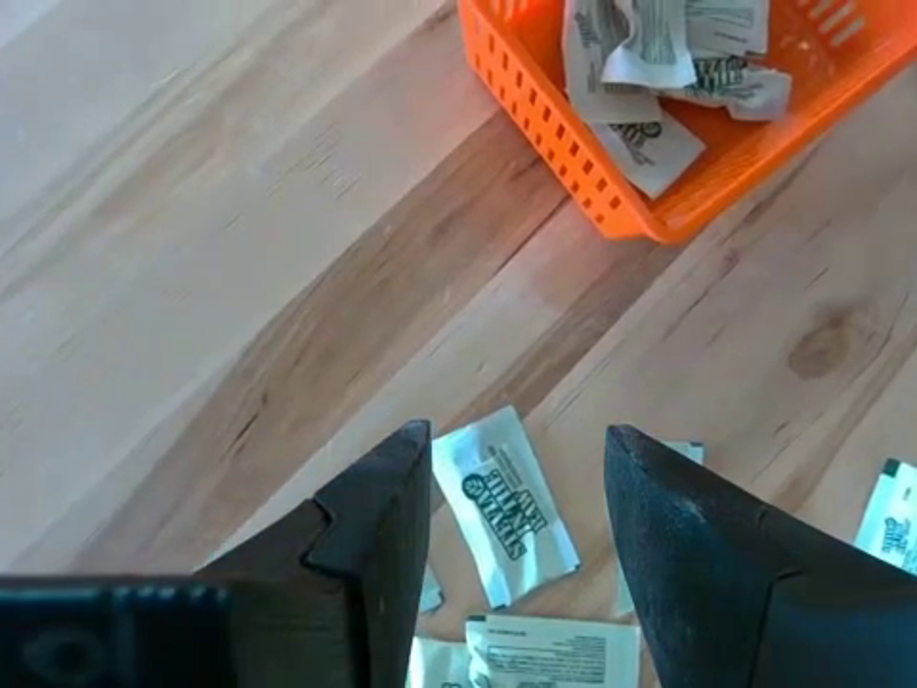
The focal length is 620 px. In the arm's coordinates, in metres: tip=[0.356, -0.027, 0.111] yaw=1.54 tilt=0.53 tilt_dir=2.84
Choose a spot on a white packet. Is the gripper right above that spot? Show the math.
White packet: at (486, 465)
Where the gripper would land: (452, 456)
Error right in the image ≈ 0.011 m
Error up in the image ≈ -0.004 m
Image right, in the arm's axes = (cos(yaw), sin(yaw)) = (cos(1.54), sin(1.54)) = (0.031, 1.000)
Image up, in the arm's axes = (-sin(yaw), cos(yaw)) = (-1.000, 0.031)
Move = error right × image right + error up × image up = 0.011 × (0.031, 1.000) + (-0.004) × (-1.000, 0.031) = (0.004, 0.011) m
New position = tip + move = (0.356, -0.027) + (0.004, 0.011) = (0.360, -0.016) m
Distance to move = √(0.004² + 0.011²) = 0.012 m
Lined up (within 0.02 m)? 0.012 < 0.02, so yes
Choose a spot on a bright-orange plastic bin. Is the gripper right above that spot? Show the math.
Bright-orange plastic bin: at (841, 41)
Where the gripper would land: (452, 456)
Error right in the image ≈ 0.151 m
Error up in the image ≈ 0.160 m
Image right, in the arm's axes = (cos(yaw), sin(yaw)) = (cos(1.54), sin(1.54)) = (0.031, 1.000)
Image up, in the arm's axes = (-sin(yaw), cos(yaw)) = (-1.000, 0.031)
Move = error right × image right + error up × image up = 0.151 × (0.031, 1.000) + 0.160 × (-1.000, 0.031) = (-0.155, 0.156) m
New position = tip + move = (0.356, -0.027) + (-0.155, 0.156) = (0.201, 0.129) m
Distance to move = √((-0.155)² + 0.156²) = 0.220 m
Lined up (within 0.02 m)? 0.220 ≥ 0.02, so no
